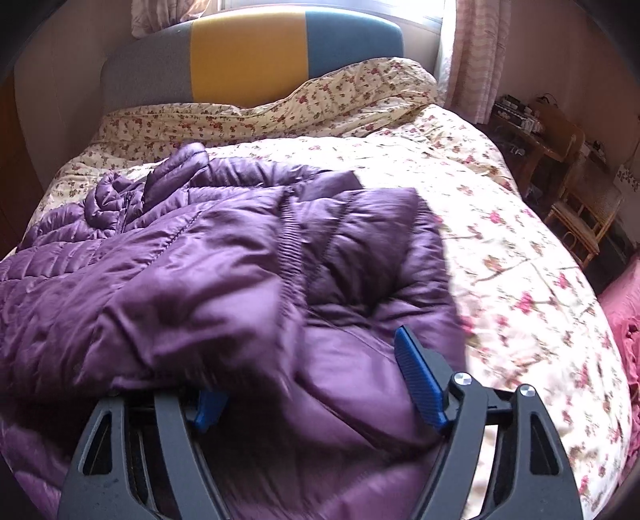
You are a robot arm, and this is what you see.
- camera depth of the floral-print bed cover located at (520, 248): 8.5 inches
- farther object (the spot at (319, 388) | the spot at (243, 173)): the spot at (243, 173)
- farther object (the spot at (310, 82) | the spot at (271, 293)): the spot at (310, 82)
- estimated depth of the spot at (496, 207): 10.2 inches
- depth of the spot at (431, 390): 2.8 inches
